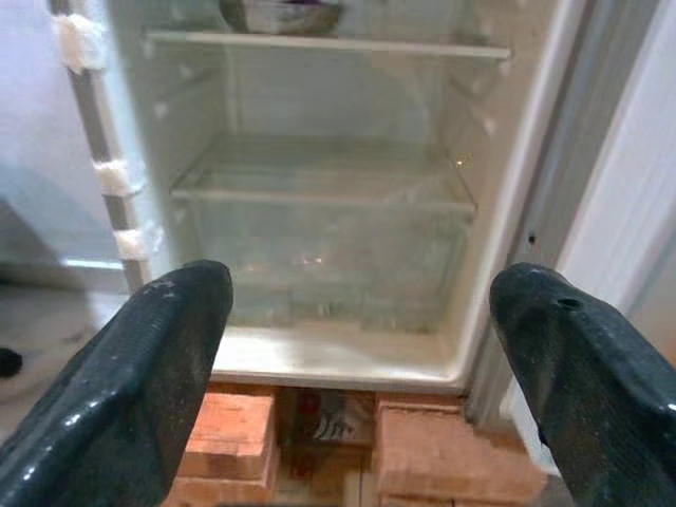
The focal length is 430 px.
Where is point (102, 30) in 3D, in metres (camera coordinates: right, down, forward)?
(-0.209, -0.195, 0.377)

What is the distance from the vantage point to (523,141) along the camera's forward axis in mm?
399

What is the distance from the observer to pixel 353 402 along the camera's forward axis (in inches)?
32.05

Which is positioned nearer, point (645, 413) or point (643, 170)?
point (645, 413)

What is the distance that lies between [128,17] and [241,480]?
547mm

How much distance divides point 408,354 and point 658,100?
416 millimetres

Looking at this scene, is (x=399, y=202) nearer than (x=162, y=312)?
No

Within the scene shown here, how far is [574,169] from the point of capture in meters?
0.34

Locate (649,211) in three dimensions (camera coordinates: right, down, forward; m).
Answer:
(0.205, -0.027, 0.285)

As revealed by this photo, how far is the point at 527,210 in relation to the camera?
402 mm

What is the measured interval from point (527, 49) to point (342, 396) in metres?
0.65

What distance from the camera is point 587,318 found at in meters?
0.07

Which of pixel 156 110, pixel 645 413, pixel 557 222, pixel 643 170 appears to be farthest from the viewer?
pixel 156 110

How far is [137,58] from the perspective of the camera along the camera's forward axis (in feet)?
1.41

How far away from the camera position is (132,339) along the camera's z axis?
0.200 feet

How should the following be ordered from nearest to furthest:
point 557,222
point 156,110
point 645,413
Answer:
point 645,413
point 557,222
point 156,110

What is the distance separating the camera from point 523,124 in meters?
0.40

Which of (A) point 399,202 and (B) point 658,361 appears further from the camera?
(A) point 399,202

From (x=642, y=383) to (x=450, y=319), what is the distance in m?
0.58

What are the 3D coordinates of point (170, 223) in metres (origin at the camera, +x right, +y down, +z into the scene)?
(-0.207, -0.035, 0.522)

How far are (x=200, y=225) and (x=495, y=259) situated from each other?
1.194 feet

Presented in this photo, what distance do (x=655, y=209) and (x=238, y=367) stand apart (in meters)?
0.50

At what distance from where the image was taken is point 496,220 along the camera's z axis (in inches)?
18.01
